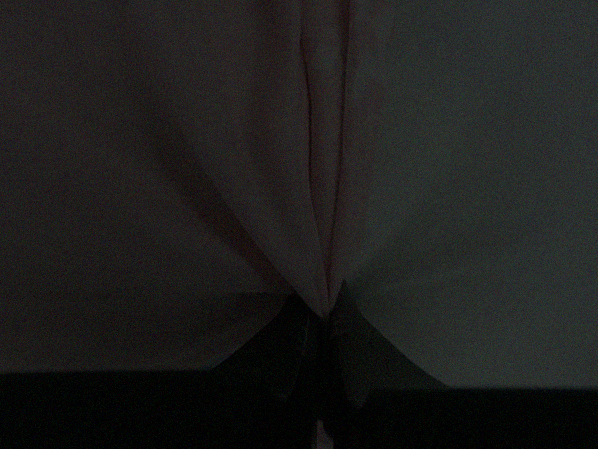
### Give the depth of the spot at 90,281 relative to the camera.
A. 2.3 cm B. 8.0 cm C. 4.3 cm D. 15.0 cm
D

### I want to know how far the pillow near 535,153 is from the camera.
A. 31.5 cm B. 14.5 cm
B

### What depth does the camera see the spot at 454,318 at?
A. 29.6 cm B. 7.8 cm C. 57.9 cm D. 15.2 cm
D

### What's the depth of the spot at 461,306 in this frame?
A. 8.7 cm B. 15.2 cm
B

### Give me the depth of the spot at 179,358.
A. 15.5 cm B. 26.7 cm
A

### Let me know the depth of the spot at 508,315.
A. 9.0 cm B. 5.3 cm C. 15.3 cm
C

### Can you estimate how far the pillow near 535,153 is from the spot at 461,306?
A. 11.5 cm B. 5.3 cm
B

